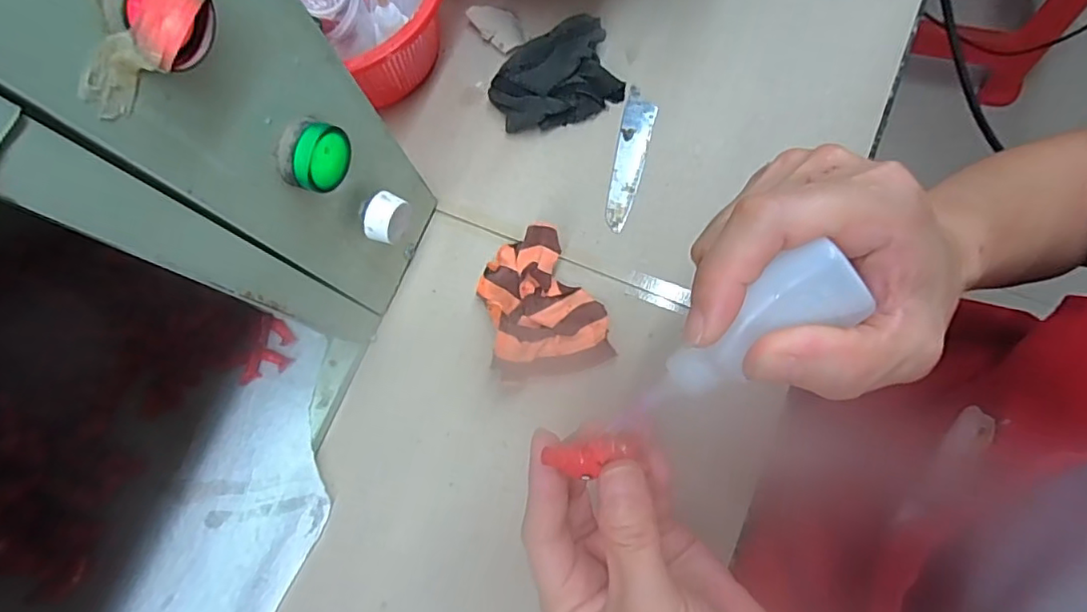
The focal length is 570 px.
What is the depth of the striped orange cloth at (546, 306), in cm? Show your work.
Edge pixels: (533, 223), (568, 373)
Actual span ≈ 9.2 cm
Span in pixels = √((568 - 533)² + (373 - 223)²) = 154 px
Distance = focal length × actual span / span in pixels = 570 × 9.2 / 154 = 34.1 cm
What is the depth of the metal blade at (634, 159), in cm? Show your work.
Edge pixels: (644, 97), (610, 230)
Actual span ≈ 9.0 cm
Span in pixels = √((644 - 610)² + (230 - 97)²) = 137 px
Distance = focal length × actual span / span in pixels = 570 × 9.0 / 137 = 37.4 cm
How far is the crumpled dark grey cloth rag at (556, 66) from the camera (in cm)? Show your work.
Edge pixels: (488, 97), (605, 35)
Actual span ≈ 8.9 cm
Span in pixels = √((605 - 488)² + (97 - 35)²) = 132 px
Distance = focal length × actual span / span in pixels = 570 × 8.9 / 132 = 38.4 cm
